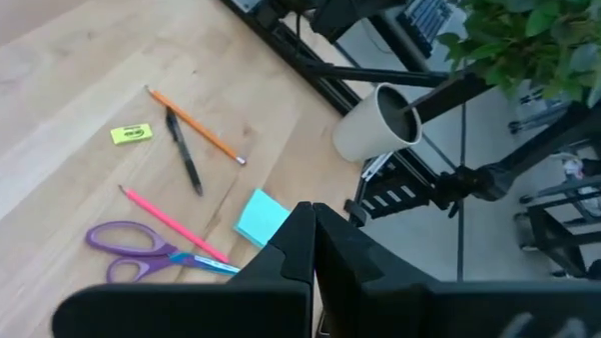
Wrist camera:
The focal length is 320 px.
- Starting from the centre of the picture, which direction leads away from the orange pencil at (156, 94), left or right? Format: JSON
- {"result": "right"}
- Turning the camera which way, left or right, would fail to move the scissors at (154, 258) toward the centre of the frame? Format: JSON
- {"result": "right"}
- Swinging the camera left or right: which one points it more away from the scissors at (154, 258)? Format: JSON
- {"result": "right"}
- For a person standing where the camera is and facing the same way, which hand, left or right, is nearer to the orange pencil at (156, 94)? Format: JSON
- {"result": "left"}
